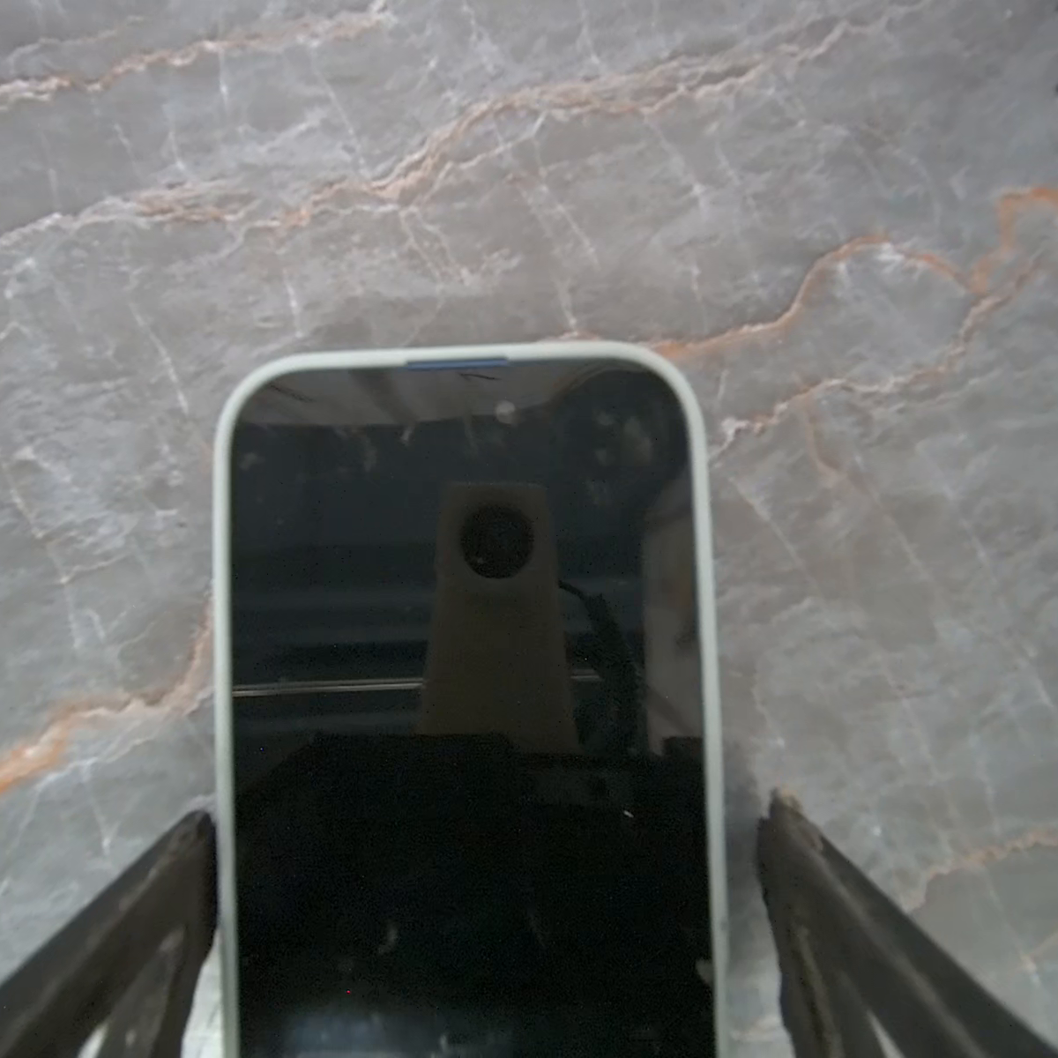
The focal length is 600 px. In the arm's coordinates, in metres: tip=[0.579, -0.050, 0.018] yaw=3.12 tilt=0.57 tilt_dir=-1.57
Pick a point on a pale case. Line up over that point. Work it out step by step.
Pale case: pixel (465, 642)
Going straight down, the gripper lands at: (480, 848)
Offset right in the picture ≈ -0.002 m
Offset up in the picture ≈ 0.031 m
Picture right, in the arm's axes = (cos(yaw), sin(yaw)) = (cos(3.12), sin(3.12)) = (-1.000, 0.022)
Picture up, in the arm's axes = (-sin(yaw), cos(yaw)) = (-0.022, -1.000)
Move = offset right × picture right + offset up × picture up = -0.002 × (-1.000, 0.022) + 0.031 × (-0.022, -1.000) = (0.001, -0.031) m
Goal = tip + move = (0.579, -0.050) + (0.001, -0.031) = (0.580, -0.081) m
Distance to move = √(0.001² + (-0.031)²) = 0.031 m
Lined up already (within 0.02 m)? 0.031 ≥ 0.02, so no
